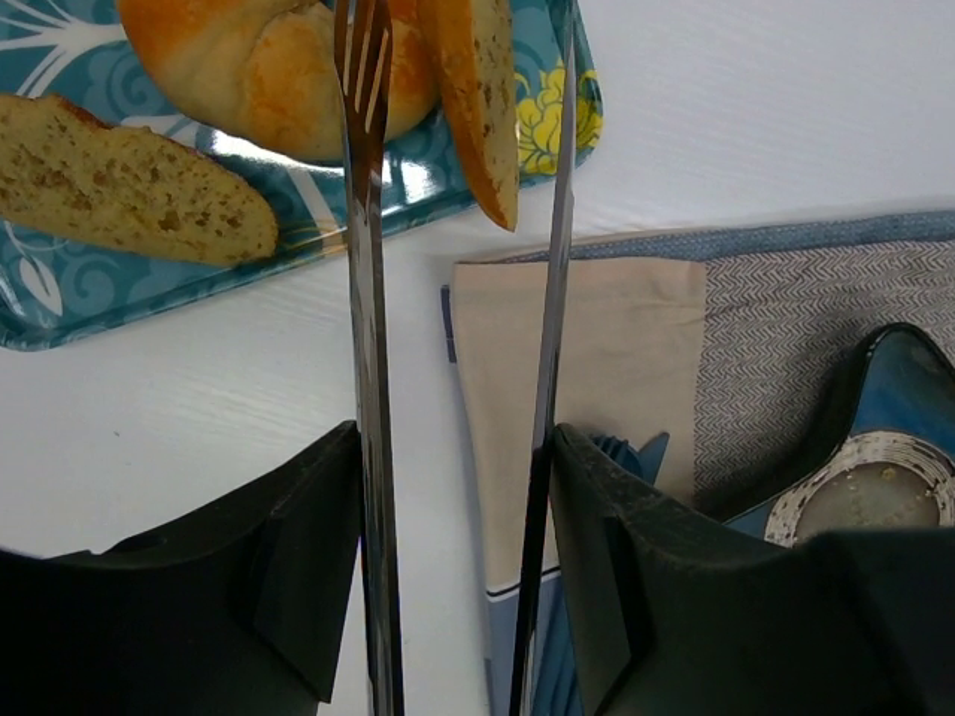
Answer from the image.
Input: How far does the hand have to reach forward to get level with the bread wedge at column 478, row 105?
Options: 3.9 inches | 5.8 inches
Output: 3.9 inches
Input: Which way must you shift to be aligned with the tray at column 90, row 299: left or right?
Options: left | right
Output: left
Input: How big is the sideways gap from the hand to the bread wedge at column 478, row 105, and which way?
Output: right: 0.2 inches
Input: How much further along its pointing direction must the tool tip go to reach the level of the tray at column 90, row 299?
Options: 3.6 inches | 1.7 inches
Output: 3.6 inches
